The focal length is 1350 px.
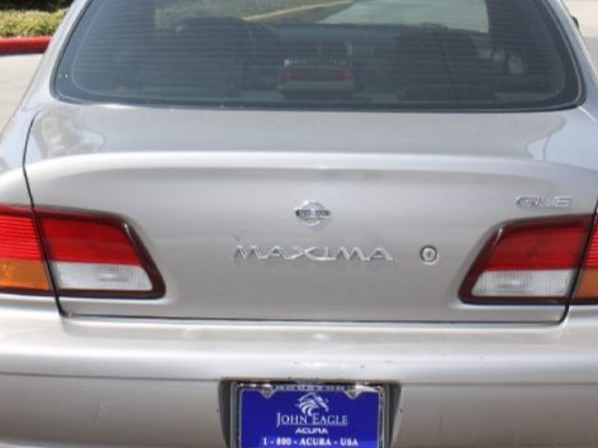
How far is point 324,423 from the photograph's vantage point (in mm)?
3280

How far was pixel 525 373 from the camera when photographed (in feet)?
10.7

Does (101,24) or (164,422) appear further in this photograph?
(101,24)

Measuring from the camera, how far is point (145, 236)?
3.28 meters

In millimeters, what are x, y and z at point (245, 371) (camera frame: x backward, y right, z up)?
(-3228, -128, -351)

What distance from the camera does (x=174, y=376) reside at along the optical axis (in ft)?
10.6

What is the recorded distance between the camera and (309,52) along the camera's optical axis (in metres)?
4.02

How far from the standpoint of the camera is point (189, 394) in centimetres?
323

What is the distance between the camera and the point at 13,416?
3331 millimetres

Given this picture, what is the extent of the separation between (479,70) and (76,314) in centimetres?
140

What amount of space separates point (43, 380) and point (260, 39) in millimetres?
1320

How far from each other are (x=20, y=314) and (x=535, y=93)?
157 cm

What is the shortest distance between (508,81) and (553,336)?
35.7 inches

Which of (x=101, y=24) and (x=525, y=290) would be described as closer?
(x=525, y=290)

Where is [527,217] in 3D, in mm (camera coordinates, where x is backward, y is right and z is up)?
(-3261, 552, 17)

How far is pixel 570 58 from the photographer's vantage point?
4.02 meters

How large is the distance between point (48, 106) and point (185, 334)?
878 mm

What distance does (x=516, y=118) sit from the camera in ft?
11.9

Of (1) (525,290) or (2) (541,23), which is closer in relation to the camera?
(1) (525,290)

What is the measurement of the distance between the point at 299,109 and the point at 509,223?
0.71m

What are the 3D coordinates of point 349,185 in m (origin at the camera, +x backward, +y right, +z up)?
(-3.23, 0.12, 0.09)
